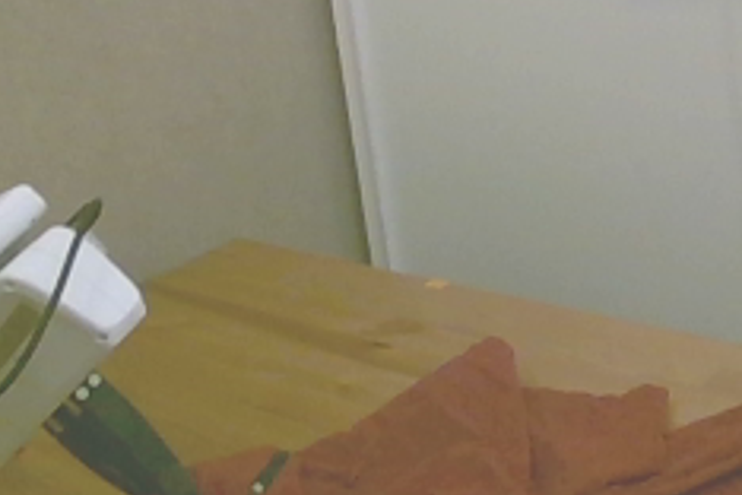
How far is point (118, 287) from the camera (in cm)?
67.9
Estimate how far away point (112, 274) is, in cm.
68.2
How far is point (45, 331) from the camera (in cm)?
68.1
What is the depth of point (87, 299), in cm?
66.4
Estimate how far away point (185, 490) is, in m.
0.74
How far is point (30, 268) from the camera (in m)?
0.66
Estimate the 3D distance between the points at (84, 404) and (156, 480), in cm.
6.3
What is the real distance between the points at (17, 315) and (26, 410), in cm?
7.4
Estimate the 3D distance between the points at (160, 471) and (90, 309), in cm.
12.9
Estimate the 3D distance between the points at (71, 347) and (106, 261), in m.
0.05
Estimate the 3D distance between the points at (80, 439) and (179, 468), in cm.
6.0
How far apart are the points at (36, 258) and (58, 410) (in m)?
0.12
